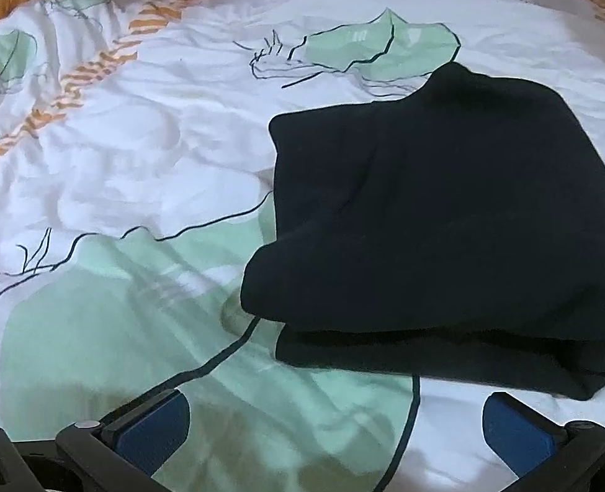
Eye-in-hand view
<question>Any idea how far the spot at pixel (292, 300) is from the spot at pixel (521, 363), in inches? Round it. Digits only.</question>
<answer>5</answer>
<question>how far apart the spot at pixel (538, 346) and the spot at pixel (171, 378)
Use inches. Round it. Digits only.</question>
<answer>7</answer>
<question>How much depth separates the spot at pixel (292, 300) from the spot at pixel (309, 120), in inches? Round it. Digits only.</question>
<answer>4</answer>
